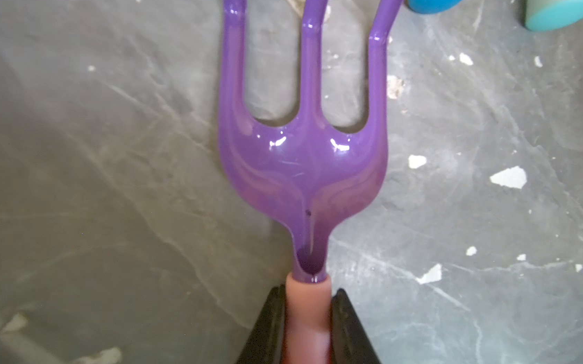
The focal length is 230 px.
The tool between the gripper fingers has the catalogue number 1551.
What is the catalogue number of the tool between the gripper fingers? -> The catalogue number of the tool is 1551.
distance from camera to the spot at 251,106? (Unit: centimetres) Leave out the unit. -> 9.2
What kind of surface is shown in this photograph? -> Grey, marble-patterned surface
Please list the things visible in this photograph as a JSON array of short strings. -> ["purple hand rake with an orange-pink handle", "dark gripper fingers", "partly visible blue object", "partly visible teal object", "grey surface with white patches and veins"]
How far does the camera sit from the spot at 228,233? (Unit: centimetres) Leave out the unit. -> 9.4
Please report the distance between the lens and the purple hand rake seen at 304,169. (Unit: centimetres) Leave out the unit. -> 9.6
What's the camera's distance to the spot at 336,84? (Unit: centimetres) Leave out the unit. -> 9.9
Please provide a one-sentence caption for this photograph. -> A purple three-pronged hand rake lies with its handle between dark gripper fingers.
